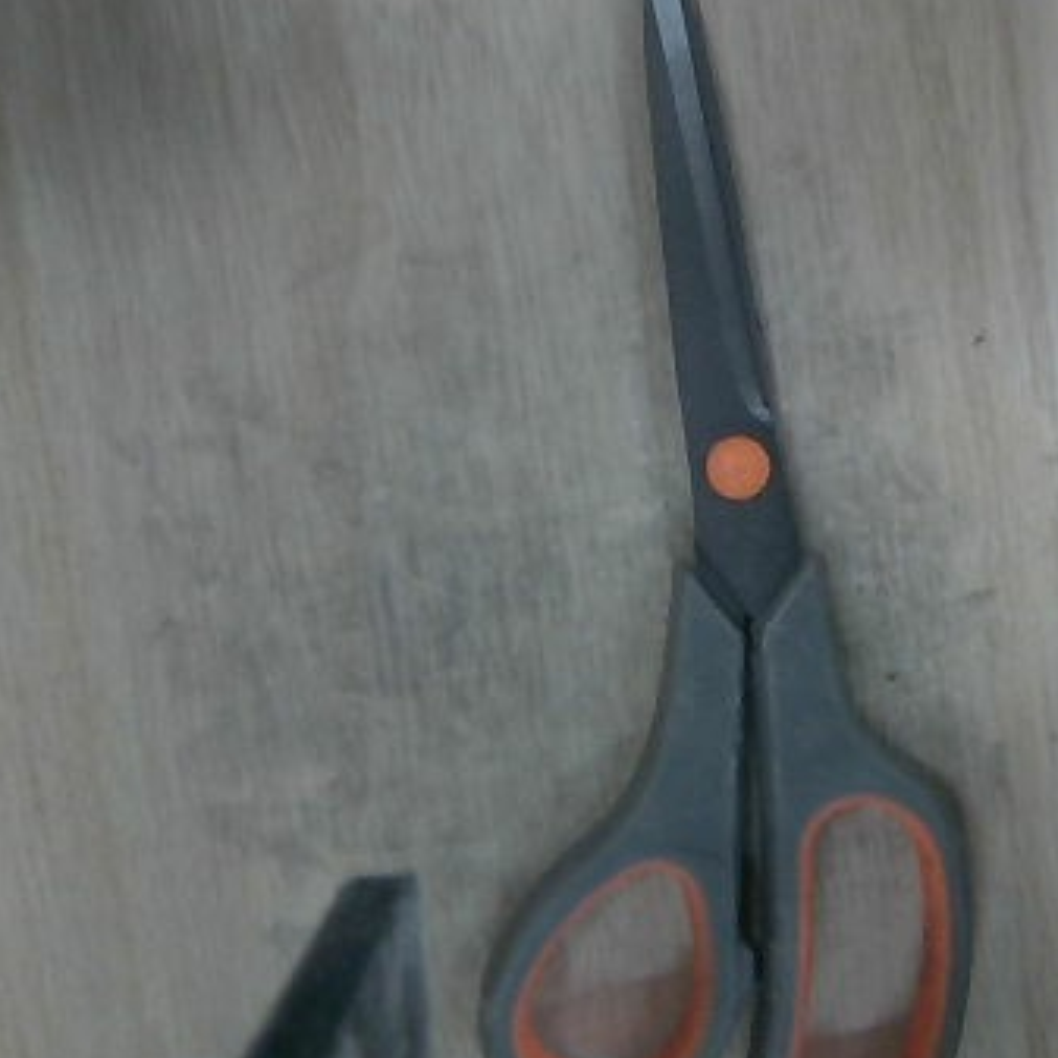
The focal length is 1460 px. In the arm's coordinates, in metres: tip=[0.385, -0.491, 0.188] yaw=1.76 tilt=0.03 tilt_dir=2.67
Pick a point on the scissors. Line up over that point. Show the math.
Scissors: pixel (736, 657)
Where the gripper would land: (823, 707)
Gap right in the image: about -0.014 m
Gap up in the image: about 0.009 m
Image right, in the arm's axes = (cos(yaw), sin(yaw)) = (cos(1.76), sin(1.76)) = (-0.188, 0.982)
Image up, in the arm's axes = (-sin(yaw), cos(yaw)) = (-0.982, -0.188)
Move = gap right * image right + gap up * image up = -0.014 * (-0.188, 0.982) + 0.009 * (-0.982, -0.188) = (-0.006, -0.015) m
New position = tip + move = (0.385, -0.491) + (-0.006, -0.015) = (0.379, -0.506) m
Distance to move = sqrt((-0.006)^2 + (-0.015)^2) = 0.016 m
Lined up to begin with (within 0.02 m)? 0.016 < 0.02, so yes
